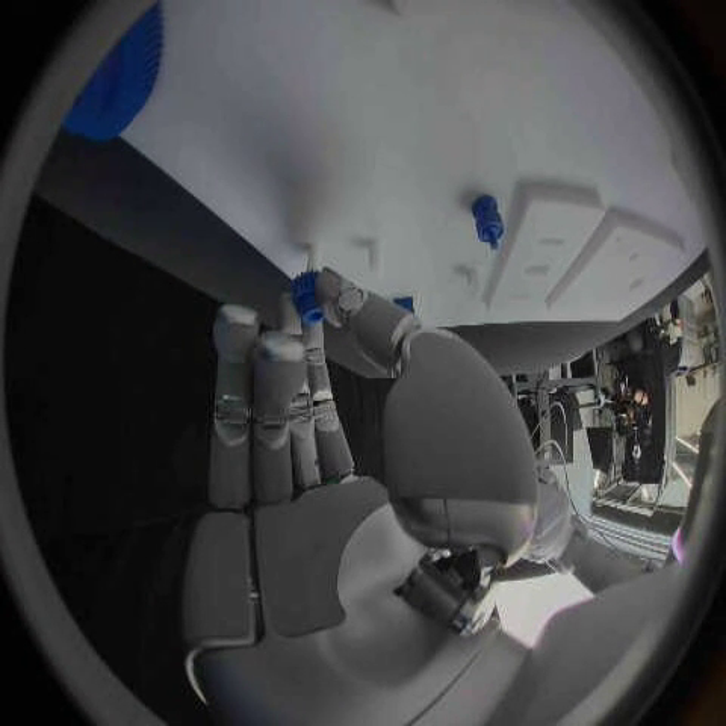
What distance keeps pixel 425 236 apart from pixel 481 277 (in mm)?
63

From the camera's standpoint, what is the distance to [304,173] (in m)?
0.078

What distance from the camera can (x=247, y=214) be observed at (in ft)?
0.320

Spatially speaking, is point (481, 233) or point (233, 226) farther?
point (233, 226)

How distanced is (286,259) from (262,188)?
5.7 cm

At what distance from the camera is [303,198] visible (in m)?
0.092

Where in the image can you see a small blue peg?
(309, 292)

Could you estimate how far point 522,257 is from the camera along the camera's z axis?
10.0cm

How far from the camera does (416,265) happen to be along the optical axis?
13.9cm

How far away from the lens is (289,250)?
0.426 feet

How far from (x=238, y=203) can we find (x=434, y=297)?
16.5 cm

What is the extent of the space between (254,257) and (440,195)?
13.7 centimetres

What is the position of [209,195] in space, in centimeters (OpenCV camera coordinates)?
(-8.2, -7.4, 8.1)

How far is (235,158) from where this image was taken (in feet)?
0.214

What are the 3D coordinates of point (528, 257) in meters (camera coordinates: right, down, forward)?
(0.111, -0.054, 0.098)

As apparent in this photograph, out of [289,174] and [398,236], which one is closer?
[289,174]

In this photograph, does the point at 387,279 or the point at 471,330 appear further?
the point at 471,330

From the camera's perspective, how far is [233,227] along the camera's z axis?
10.6cm
